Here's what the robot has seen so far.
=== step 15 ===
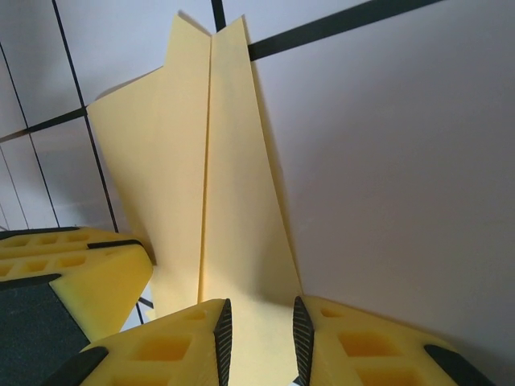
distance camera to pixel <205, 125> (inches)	3.8
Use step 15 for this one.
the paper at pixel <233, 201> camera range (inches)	3.9
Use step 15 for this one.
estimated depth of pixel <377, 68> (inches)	2.4
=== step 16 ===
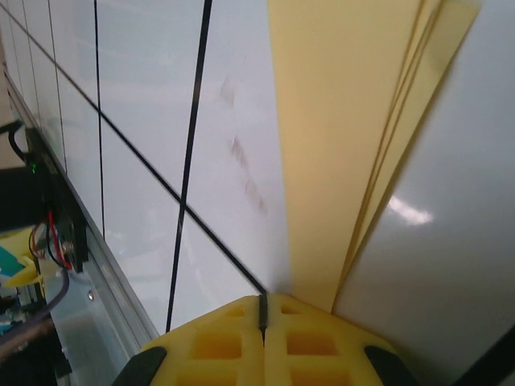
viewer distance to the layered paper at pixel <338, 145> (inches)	2.7
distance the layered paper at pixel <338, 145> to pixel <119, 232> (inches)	6.8
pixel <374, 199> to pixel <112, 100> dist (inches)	5.9
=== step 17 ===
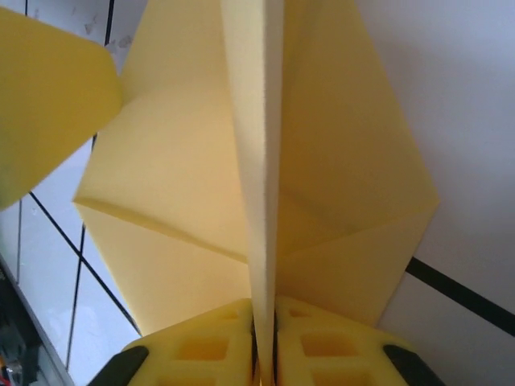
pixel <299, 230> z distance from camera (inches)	3.4
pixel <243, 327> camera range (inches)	2.8
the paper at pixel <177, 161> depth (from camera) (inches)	3.8
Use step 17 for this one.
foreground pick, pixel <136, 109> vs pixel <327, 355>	pixel <327, 355>
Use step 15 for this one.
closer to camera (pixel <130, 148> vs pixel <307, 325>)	pixel <307, 325>
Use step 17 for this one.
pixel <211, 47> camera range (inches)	3.5
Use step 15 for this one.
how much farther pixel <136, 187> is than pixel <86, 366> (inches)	3.1
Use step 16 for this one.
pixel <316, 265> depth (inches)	3.1
